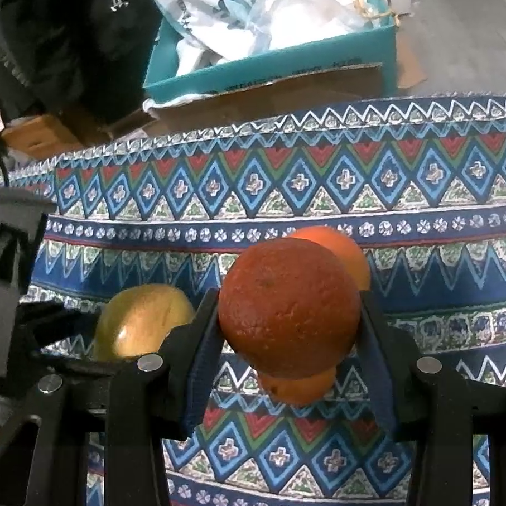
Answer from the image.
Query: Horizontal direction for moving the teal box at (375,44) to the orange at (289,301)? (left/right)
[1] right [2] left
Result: [2] left
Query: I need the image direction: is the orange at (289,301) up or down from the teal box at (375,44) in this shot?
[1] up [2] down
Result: [2] down
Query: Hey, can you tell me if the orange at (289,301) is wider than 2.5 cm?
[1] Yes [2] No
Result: [1] Yes
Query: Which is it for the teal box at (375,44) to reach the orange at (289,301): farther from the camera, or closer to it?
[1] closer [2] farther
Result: [1] closer
